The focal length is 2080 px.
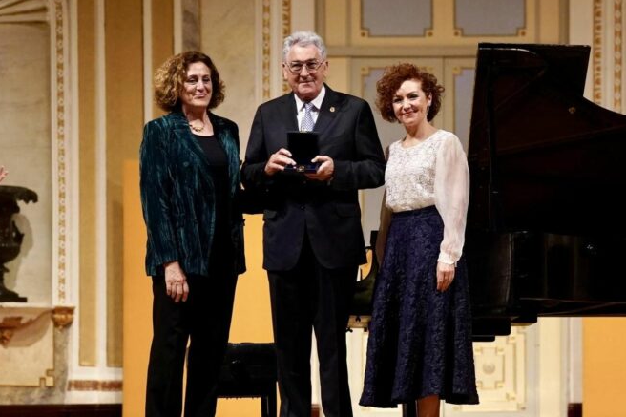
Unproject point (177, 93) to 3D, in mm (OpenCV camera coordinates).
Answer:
(-488, -411, 7476)

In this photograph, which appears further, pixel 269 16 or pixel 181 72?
pixel 269 16

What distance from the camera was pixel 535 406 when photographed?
13.8 meters

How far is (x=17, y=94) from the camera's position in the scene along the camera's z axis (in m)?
13.8

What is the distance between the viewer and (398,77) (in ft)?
25.8

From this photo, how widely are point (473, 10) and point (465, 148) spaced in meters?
1.22

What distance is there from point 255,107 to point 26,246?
1.76 metres

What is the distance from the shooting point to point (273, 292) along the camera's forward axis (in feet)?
24.1

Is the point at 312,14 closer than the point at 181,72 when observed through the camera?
No

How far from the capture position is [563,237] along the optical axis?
805 cm

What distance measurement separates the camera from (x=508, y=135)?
340 inches

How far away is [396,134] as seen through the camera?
46.1 ft

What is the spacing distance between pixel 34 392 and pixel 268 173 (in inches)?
259

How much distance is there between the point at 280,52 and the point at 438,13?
44.2 inches

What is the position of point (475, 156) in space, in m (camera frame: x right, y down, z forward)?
(0.69, -0.22, 8.83)

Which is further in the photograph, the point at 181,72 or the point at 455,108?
the point at 455,108

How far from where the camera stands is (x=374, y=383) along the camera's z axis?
767cm

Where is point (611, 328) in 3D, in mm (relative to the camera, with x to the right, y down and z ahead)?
(1929, 778, 13459)

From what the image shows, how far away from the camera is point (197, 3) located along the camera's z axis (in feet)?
45.1

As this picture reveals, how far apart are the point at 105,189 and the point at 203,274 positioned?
6.52m

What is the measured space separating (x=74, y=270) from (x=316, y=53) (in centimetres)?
646
